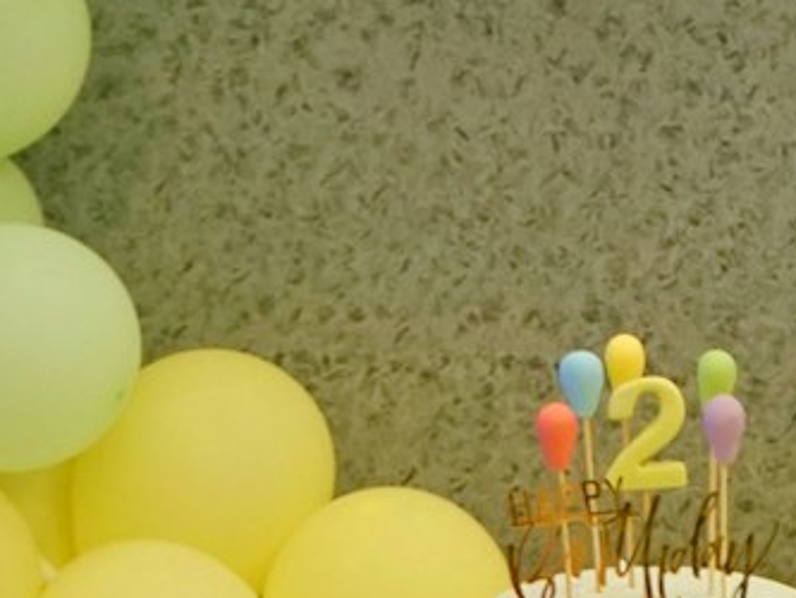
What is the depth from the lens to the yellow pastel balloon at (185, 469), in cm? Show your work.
Edges: (70, 474), (336, 472)
Physical size across the view ≈ 24.6 cm
Apparent size = √((336 − 70)² + (474 − 472)²) = 266 px
Focal length ≈ 3020 px
Distance = focal length × physical size ÷ apparent size = 3020 × 24.6 ÷ 266 = 279.3 cm
